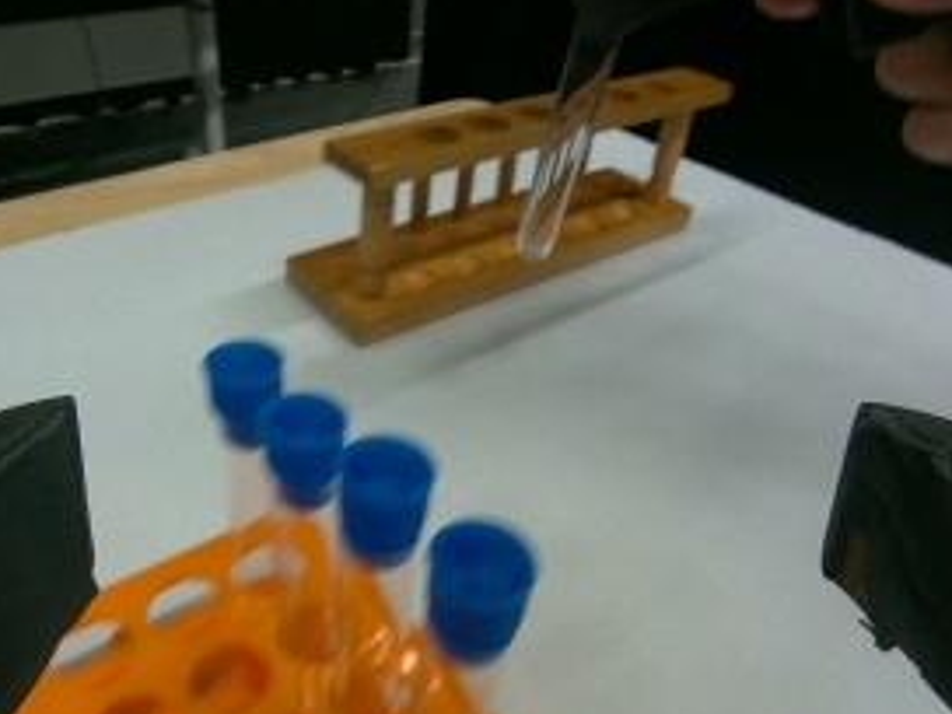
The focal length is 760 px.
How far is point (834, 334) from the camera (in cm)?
38.2
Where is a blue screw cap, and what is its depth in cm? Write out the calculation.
Location: (386, 463)
Edge pixels: (386, 435), (386, 565)
Size in the image = 565 - 435 = 130 px
Actual size ≈ 2.2 cm
Depth = focal length × actual size / size in the image = 760 × 2.2 / 130 = 12.9 cm
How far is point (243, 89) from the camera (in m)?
2.357
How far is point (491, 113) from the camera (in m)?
0.353
